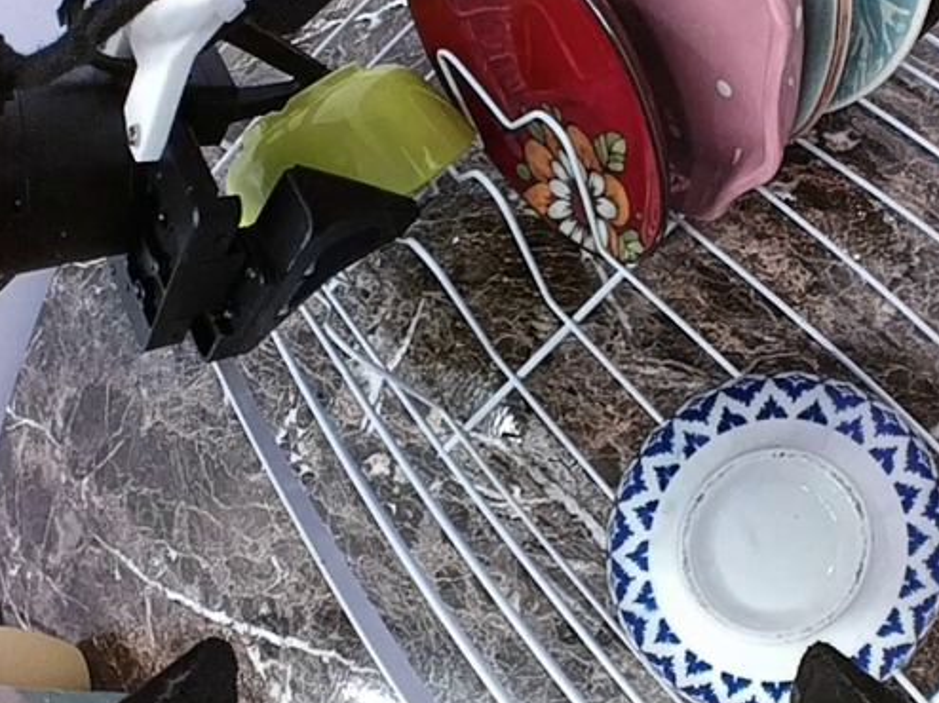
[request] If the camera pans steadily, which direction, left or right, makes the blue-and-white patterned bowl at (780, 525) drop out of view soonest?
[reply] left
[request] In a list sorted by increasing x-coordinate, would an object exactly at the image centre come before or after the blue-and-white patterned bowl at (780, 525)?
[reply] before
